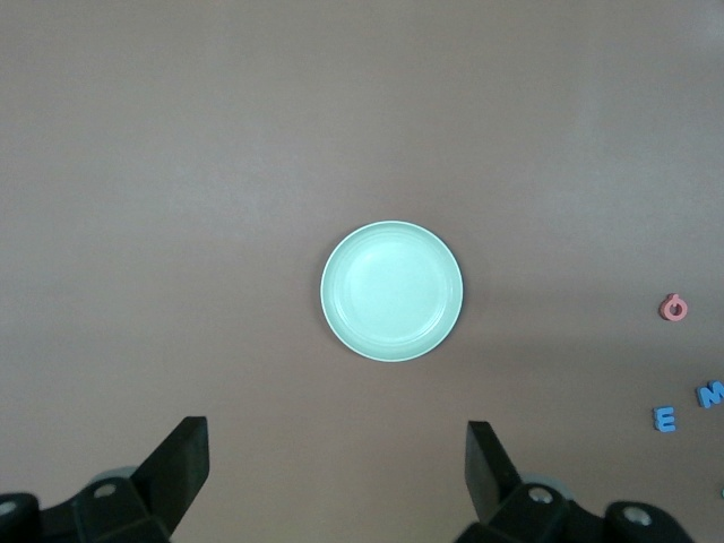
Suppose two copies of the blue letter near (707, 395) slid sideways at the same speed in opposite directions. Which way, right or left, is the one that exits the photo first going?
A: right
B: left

A

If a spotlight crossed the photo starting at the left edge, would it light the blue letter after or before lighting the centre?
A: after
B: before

A

